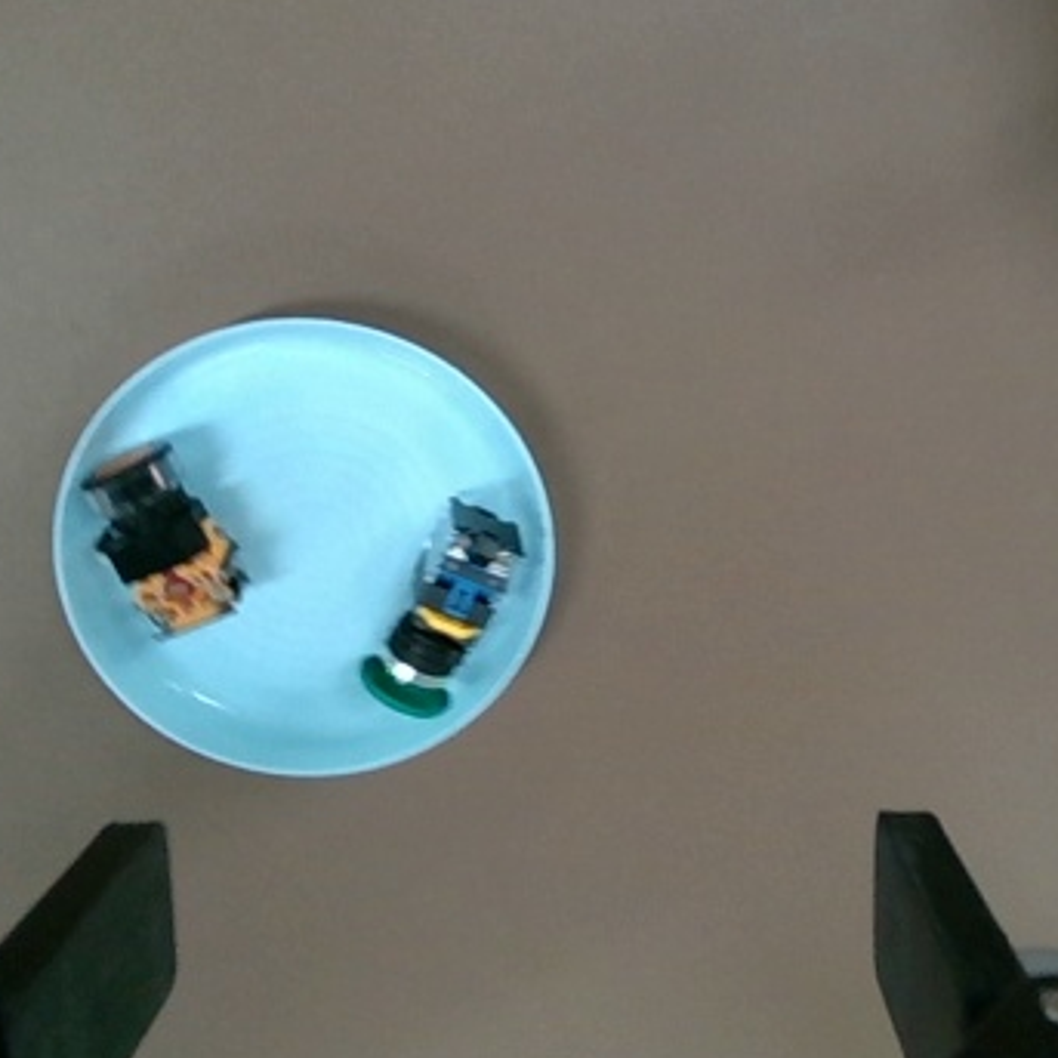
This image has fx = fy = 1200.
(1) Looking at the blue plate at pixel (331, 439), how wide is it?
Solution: Roughly 7.3 in
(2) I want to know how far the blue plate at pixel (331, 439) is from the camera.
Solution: Roughly 18.1 in
